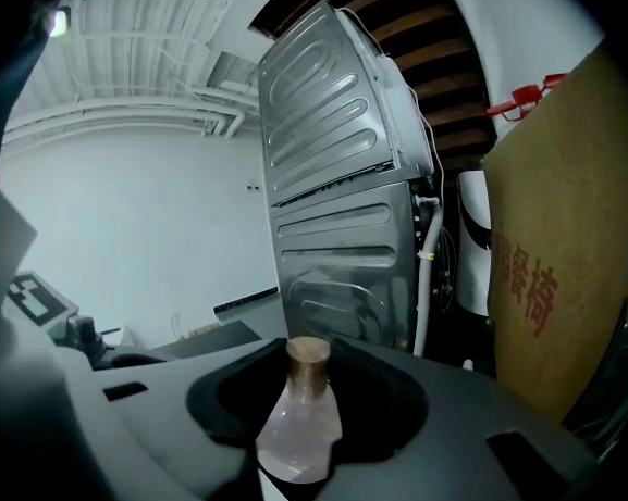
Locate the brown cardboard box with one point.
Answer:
(566, 196)

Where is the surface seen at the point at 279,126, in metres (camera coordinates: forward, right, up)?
(0.501, -0.119, 0.442)

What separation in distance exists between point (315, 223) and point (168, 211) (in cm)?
179.0

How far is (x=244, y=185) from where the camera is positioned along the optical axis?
1944mm

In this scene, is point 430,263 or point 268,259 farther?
point 268,259

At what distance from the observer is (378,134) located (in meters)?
0.304

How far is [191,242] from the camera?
4.972 feet

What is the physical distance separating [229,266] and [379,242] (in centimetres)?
186.4

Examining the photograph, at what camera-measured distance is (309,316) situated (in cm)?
55.1

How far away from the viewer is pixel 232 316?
175.1 centimetres

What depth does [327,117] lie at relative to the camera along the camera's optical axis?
37.5cm

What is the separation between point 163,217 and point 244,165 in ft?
3.857

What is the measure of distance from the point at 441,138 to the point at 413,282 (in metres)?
1.751

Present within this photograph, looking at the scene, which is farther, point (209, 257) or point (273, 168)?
point (209, 257)

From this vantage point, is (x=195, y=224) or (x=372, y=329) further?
(x=195, y=224)

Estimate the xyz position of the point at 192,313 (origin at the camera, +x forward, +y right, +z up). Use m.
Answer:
(1.469, -1.332, -0.685)

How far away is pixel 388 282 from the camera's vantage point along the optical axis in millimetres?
345

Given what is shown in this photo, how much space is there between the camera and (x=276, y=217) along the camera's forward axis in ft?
1.943
